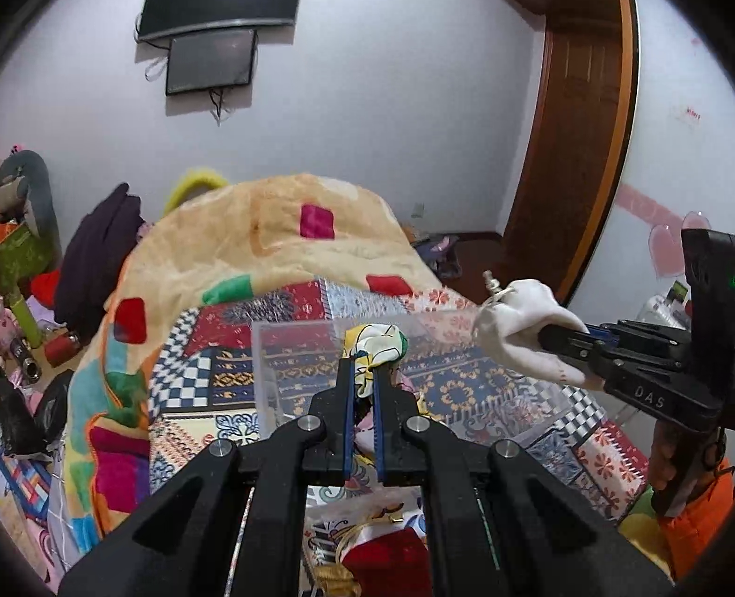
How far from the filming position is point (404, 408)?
0.09 m

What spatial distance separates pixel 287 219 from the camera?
610mm

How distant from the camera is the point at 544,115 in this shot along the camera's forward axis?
146.8 centimetres

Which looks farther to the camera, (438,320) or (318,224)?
(318,224)

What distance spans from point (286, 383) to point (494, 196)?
2.21 m

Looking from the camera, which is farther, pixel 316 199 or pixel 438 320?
pixel 316 199

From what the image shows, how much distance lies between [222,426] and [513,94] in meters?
2.32

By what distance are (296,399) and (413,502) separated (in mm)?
144

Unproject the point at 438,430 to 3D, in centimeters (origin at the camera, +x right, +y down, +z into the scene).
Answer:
(2.1, 3.9, 7.7)

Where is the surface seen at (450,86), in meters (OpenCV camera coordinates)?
(0.492, -1.247, 1.307)

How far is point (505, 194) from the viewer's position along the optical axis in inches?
79.55

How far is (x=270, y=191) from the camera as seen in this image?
0.62 meters

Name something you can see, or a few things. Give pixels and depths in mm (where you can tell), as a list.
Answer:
- clear plastic box (300, 334)
- red pouch (389, 564)
- beige plush blanket (281, 236): 600 mm
- patchwork bedspread (459, 391): 298 mm
- colourful patterned cloth (377, 351): 131 mm

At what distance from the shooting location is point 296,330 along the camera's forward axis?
24.4 centimetres

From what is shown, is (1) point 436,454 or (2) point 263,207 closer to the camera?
(1) point 436,454

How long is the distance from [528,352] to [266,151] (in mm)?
1411

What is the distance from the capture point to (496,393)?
30.3 centimetres

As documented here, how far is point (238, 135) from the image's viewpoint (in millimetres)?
1087
